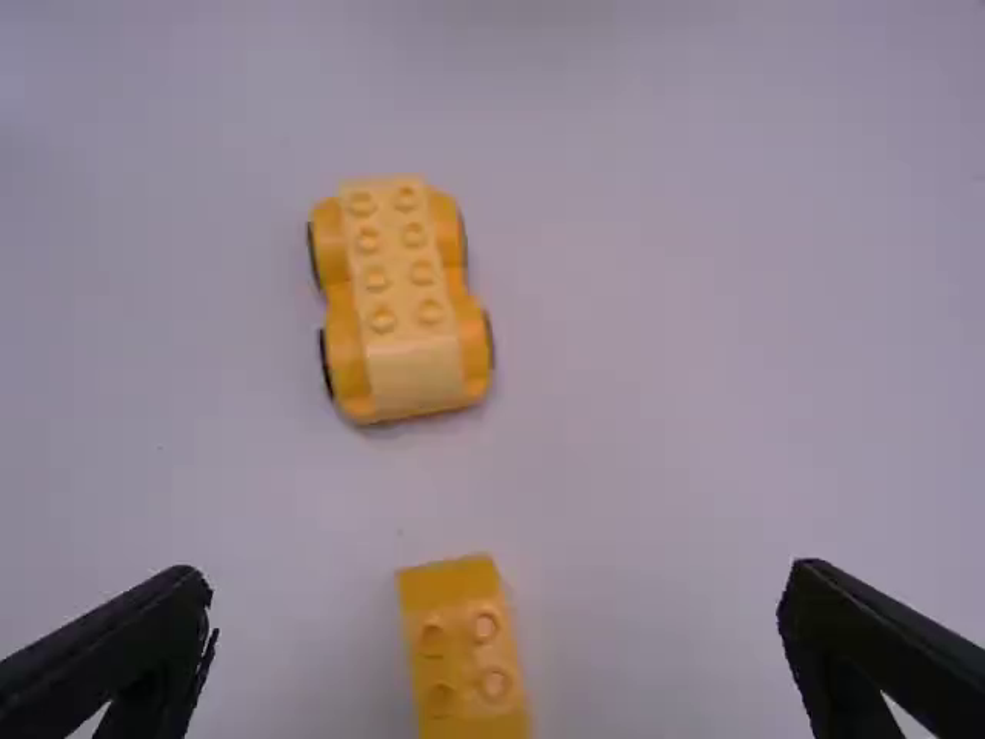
Q: in the gripper's own frame, how should the end effector translate to align with the yellow block at (464,655)? Round it. Don't use digits. Answer: Left by one centimetre, down by eight centimetres
